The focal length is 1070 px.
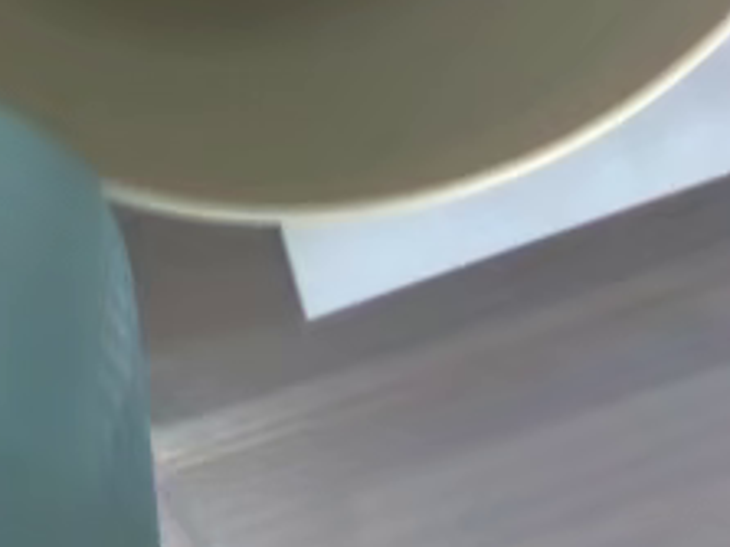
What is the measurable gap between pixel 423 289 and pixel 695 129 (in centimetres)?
7.5

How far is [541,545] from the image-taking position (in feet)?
0.925

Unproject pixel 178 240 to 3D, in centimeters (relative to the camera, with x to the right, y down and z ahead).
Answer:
(-4.1, -0.7, 23.1)

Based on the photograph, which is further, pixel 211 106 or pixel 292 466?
pixel 292 466

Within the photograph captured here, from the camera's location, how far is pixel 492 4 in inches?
6.90

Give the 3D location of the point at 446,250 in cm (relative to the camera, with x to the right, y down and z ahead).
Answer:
(1.7, -0.5, 25.5)

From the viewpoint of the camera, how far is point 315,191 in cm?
14.5

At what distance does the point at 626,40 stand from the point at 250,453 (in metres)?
0.131

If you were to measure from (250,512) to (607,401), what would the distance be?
0.302 ft

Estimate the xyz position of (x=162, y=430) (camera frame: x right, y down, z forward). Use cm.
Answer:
(-4.6, 3.6, 23.9)

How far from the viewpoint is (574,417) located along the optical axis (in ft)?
0.912

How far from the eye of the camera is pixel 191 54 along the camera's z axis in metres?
0.172

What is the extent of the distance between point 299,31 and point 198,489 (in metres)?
0.115

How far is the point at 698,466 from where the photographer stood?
29.4 cm

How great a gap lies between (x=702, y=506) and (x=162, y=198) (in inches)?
8.06

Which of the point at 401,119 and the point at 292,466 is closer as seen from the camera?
the point at 401,119

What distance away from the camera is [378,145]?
0.154 m

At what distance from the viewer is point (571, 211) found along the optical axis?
0.265 m

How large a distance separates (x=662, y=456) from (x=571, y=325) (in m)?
0.044

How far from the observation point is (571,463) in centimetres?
28.0

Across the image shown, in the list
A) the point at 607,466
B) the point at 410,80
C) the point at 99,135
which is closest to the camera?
the point at 99,135

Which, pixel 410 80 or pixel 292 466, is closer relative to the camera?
pixel 410 80

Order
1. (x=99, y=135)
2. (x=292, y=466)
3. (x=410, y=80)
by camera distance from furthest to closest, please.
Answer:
(x=292, y=466)
(x=410, y=80)
(x=99, y=135)
